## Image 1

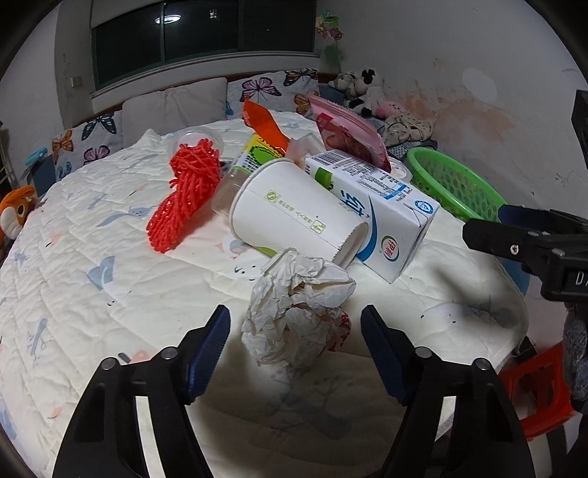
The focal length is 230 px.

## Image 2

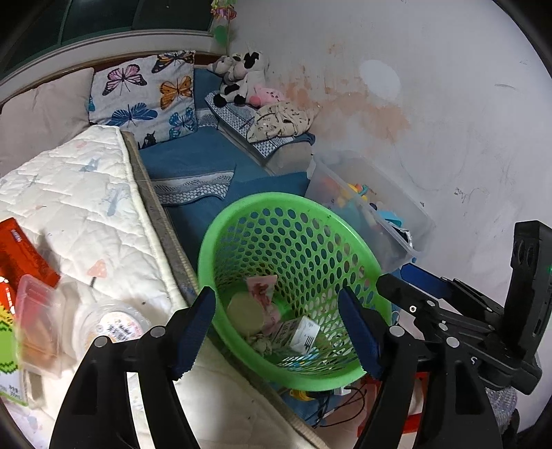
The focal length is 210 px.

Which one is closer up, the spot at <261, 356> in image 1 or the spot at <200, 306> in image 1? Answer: The spot at <261, 356> in image 1
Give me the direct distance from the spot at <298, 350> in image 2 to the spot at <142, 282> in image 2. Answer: Approximately 10.3in
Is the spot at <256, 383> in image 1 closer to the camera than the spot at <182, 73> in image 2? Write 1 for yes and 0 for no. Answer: 1
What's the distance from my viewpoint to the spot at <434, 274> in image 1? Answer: Approximately 6.9in
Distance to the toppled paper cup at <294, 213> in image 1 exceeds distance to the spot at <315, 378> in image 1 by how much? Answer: Approximately 0.9in
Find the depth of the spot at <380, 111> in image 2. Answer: Approximately 25.9in
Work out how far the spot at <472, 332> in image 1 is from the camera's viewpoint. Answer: Approximately 5.2in
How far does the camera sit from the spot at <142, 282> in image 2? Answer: Approximately 6.9in
